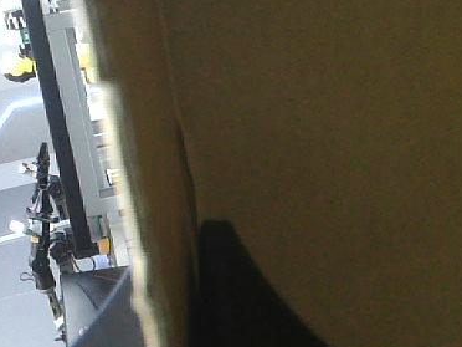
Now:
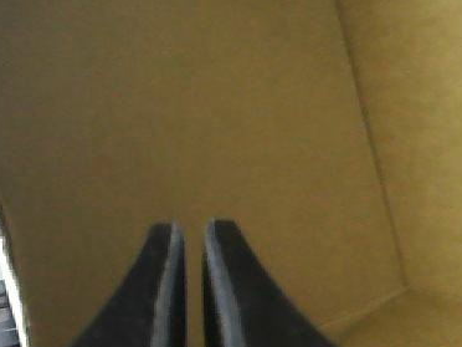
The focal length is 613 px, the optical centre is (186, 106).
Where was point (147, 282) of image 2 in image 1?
on the gripper
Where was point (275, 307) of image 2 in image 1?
on the gripper
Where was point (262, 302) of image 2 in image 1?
on the gripper
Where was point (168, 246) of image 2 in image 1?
on the gripper
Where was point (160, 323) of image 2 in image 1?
on the gripper
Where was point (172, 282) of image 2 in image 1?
on the gripper
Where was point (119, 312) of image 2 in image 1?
on the gripper
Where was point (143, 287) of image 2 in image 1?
on the gripper
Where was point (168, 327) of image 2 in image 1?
on the gripper
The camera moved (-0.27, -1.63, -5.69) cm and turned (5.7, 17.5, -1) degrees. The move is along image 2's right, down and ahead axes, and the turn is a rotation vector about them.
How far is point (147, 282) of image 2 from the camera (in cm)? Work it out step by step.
Match in image 1: it moves with the camera, so can't triangulate
Estimated depth ≈ 9.2 cm
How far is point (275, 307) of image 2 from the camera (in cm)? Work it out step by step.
Match in image 1: it moves with the camera, so can't triangulate
Estimated depth ≈ 8.5 cm
